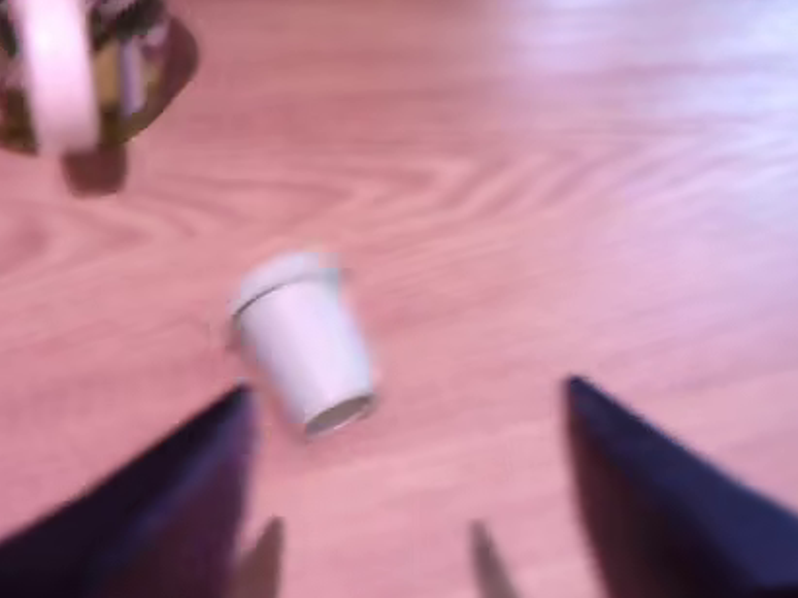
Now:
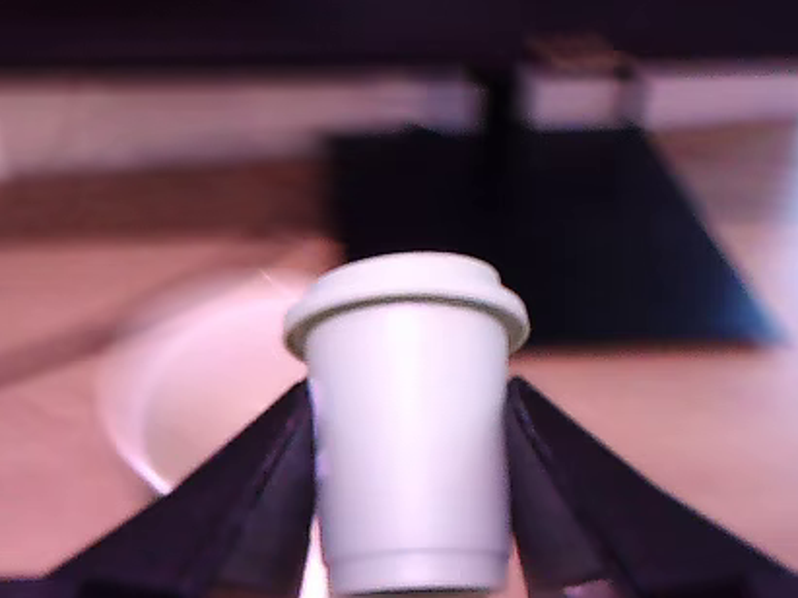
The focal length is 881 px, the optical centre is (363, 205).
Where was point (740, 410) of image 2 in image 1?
[455, 18]
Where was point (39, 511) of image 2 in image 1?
out of view
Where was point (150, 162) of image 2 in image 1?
out of view
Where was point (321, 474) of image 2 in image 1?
moved
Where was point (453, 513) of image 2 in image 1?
moved
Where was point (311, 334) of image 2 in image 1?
moved
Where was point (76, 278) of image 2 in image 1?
out of view
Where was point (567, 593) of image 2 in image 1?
on the gripper
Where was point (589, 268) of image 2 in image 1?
out of view
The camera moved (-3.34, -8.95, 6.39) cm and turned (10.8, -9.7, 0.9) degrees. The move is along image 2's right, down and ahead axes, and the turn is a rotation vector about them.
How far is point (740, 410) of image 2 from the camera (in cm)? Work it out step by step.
Match in image 1: (455, 18)
Lens distortion: small
Corrected for the turn = (455, 18) rotated by (-10.8, 9.7, -0.9) degrees = (605, 181)
Shift in y = 181 - 410 = -229 px
Pixels from centre = 181 - 205 = -24 px
Depth = (focal length × move down - pixels from centre × move ahead) / shift = (881 × (-8.95) - (-24) × 6.39) / (-229) = (-7884.95 - (-153.36)) / (-229) = -7731.59 / (-229) = 33.8 cm
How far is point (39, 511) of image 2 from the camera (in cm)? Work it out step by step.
Match in image 1: out of view, so can't triangulate
Estimated depth ≈ 29.9 cm
